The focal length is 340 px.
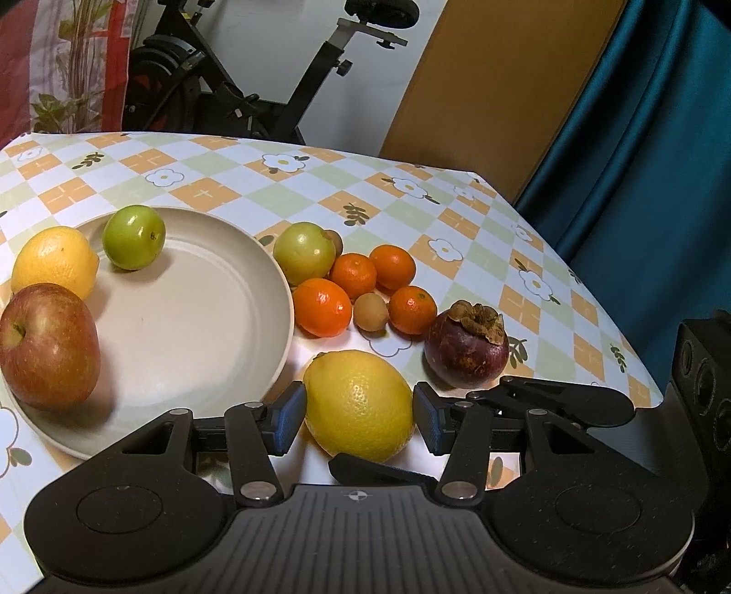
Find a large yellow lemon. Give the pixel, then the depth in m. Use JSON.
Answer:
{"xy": [360, 405], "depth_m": 0.146}

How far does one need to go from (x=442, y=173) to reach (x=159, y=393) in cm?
57.4

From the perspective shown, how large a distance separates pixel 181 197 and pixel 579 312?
0.501 metres

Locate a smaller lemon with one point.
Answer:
(55, 261)

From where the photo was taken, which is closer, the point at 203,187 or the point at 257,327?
the point at 257,327

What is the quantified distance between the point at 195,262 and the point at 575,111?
716mm

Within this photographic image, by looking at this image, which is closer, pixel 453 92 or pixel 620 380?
pixel 620 380

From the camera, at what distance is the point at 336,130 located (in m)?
1.187

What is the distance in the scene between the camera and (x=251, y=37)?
3.104 feet

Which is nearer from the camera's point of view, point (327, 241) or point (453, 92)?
point (327, 241)

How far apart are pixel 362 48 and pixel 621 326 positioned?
1.160 metres

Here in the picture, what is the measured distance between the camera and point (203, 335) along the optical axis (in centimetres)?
19.5

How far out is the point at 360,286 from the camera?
254 mm

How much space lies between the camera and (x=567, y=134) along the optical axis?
536mm

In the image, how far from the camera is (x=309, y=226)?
0.243 metres

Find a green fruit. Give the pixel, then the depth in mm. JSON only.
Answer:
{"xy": [134, 236], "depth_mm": 183}

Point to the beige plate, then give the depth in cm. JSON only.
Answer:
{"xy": [197, 338], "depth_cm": 19.2}

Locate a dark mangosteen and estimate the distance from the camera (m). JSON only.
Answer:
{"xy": [466, 350], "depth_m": 0.210}

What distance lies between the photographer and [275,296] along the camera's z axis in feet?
0.707

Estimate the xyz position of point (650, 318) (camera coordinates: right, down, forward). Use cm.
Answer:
(46.9, 2.0, 40.3)

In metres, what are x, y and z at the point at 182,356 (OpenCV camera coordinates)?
(-0.104, 0.029, 0.181)

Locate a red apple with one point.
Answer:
(48, 345)

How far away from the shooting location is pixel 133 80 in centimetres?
79.1
